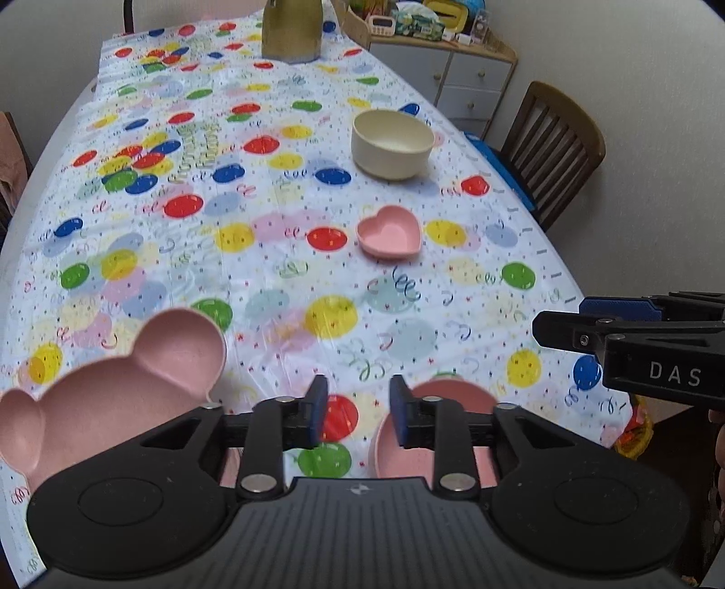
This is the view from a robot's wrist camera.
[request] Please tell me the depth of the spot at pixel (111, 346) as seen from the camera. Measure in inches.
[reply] Roughly 10.2 inches.
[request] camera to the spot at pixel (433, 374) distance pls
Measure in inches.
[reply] Estimated at 11.7 inches.
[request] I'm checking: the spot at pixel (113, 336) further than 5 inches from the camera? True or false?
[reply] True.
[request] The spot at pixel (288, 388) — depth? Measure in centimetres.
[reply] 27.0 centimetres or so.
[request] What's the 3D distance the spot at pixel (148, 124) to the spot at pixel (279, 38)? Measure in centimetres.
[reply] Just about 34.5 centimetres.
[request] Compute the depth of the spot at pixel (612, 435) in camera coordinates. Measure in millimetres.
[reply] That's 281 millimetres.
